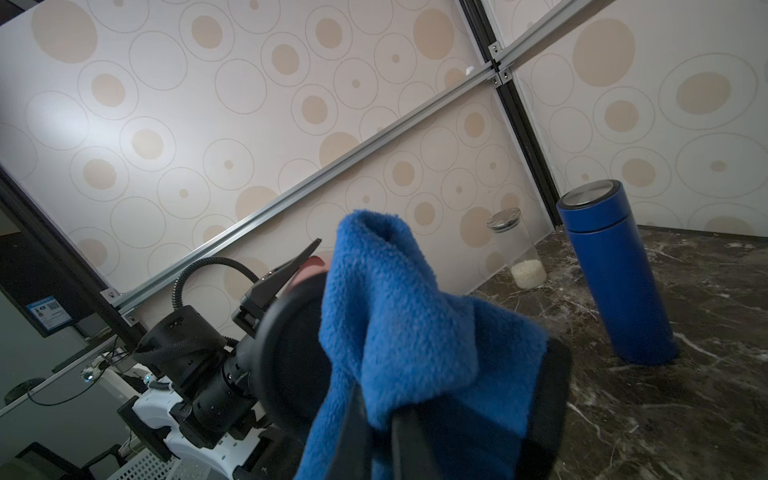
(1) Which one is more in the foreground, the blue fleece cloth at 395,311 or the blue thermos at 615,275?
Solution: blue fleece cloth
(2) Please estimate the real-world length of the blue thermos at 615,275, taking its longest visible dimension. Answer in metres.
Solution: 0.229
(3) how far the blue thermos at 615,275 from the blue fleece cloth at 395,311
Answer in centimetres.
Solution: 35.1
